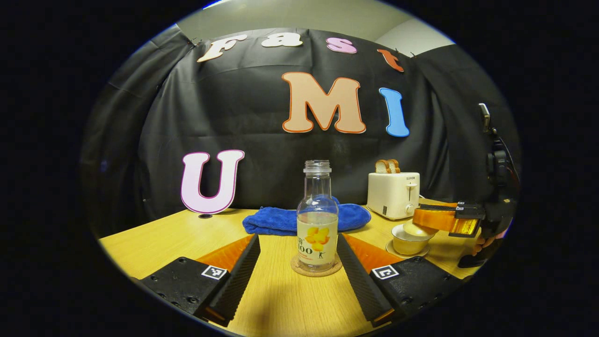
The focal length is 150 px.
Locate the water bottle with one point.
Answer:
[317,220]

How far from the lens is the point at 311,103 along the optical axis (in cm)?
54.3

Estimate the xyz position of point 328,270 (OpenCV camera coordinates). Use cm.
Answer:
(4.7, 17.3, 18.1)

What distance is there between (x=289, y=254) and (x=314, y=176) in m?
0.19

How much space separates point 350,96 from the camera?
1.826 ft

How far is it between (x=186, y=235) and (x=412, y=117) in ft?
3.67

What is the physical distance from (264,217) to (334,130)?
450 mm

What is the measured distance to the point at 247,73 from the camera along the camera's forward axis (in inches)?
19.93

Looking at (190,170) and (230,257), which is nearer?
(230,257)

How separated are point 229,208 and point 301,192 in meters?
0.33

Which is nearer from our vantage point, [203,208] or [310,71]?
[203,208]

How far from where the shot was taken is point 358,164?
59.6 centimetres

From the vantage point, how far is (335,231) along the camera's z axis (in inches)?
7.15

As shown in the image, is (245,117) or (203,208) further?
(245,117)

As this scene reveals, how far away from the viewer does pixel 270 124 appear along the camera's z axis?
551 millimetres

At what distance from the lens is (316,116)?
0.55 meters

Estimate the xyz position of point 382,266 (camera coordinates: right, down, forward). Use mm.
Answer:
(58, 74, 72)

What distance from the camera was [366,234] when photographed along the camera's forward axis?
0.31 meters

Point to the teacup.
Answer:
(408, 242)
